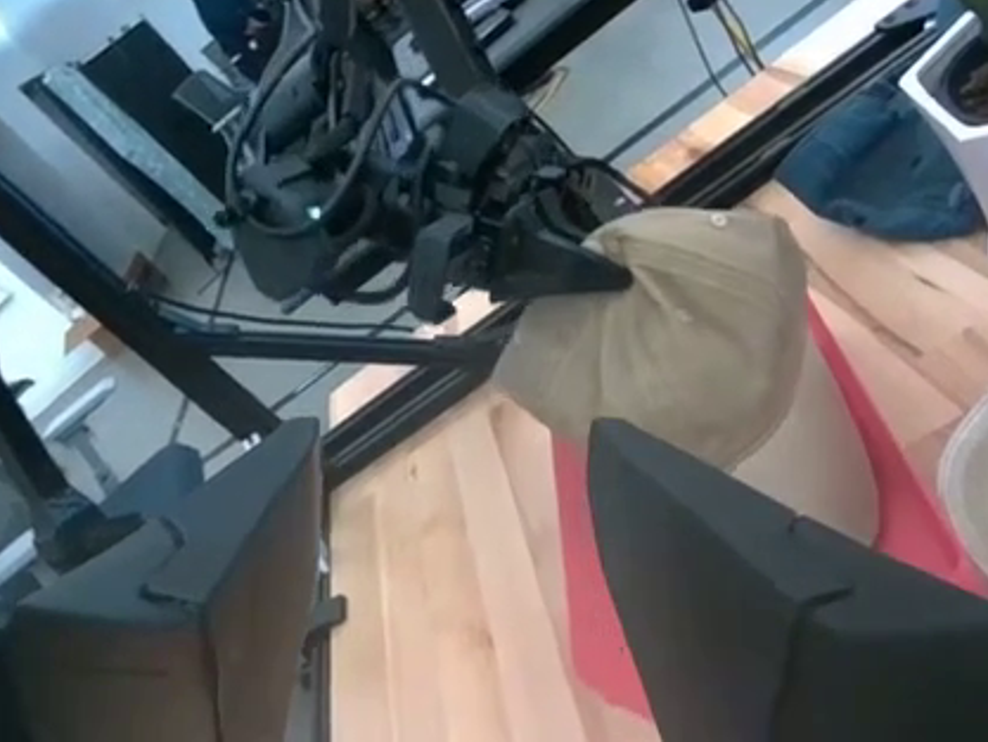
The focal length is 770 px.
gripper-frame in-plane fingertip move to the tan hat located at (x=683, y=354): 14.1 cm to the right / 10.1 cm down.
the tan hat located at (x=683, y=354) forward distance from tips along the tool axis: 27.2 cm.
